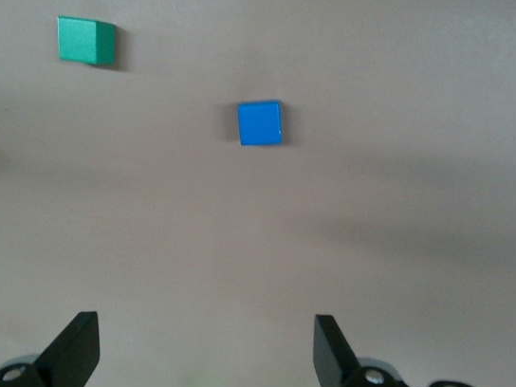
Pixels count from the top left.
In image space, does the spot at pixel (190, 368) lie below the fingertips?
Yes.
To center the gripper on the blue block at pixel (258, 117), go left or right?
I'm going with right.
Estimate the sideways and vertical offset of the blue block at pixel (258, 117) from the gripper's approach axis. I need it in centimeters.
Move the gripper 4.2 centimeters right and 11.3 centimeters up.
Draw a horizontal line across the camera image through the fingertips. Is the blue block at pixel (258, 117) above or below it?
The blue block at pixel (258, 117) appears above the fingertips in the camera image.
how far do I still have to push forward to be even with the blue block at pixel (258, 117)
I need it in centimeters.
That'd be 29.2 centimeters.
